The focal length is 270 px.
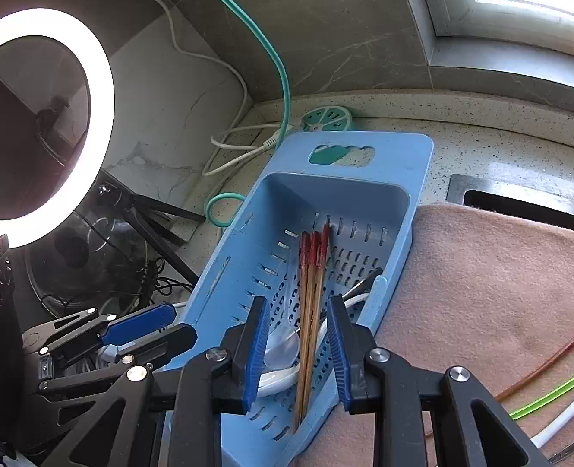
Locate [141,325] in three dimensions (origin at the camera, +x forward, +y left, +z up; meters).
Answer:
(0.159, 0.102, -0.063)

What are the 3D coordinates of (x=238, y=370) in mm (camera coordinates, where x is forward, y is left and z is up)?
(73, 15, -41)

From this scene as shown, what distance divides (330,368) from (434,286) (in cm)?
12.1

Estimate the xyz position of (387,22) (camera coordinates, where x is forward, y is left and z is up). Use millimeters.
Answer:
(230, -118, 255)

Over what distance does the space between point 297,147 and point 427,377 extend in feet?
0.88

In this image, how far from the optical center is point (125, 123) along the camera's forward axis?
33.5 centimetres

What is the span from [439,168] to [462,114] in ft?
0.31

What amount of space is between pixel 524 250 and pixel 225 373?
0.769 ft

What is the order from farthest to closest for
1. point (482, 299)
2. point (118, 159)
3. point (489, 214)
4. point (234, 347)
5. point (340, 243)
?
point (118, 159) > point (340, 243) > point (489, 214) > point (482, 299) > point (234, 347)

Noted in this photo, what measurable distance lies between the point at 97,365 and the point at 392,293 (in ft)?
1.67

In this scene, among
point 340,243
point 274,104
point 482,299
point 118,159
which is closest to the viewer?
point 482,299

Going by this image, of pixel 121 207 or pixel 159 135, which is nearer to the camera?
pixel 121 207

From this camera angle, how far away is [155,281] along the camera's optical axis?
0.44m

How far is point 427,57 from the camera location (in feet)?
0.81

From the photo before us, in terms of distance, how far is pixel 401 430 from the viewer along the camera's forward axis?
0.153 feet

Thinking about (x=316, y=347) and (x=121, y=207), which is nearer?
(x=316, y=347)

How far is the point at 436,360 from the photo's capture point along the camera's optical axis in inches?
6.37

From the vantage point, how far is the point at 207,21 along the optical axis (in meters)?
0.34

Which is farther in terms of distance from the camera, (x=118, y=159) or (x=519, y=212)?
(x=118, y=159)

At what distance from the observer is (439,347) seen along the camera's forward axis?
165 millimetres

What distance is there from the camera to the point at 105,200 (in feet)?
0.94

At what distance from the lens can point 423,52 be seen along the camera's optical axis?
0.797 feet

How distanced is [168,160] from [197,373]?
1.366 ft
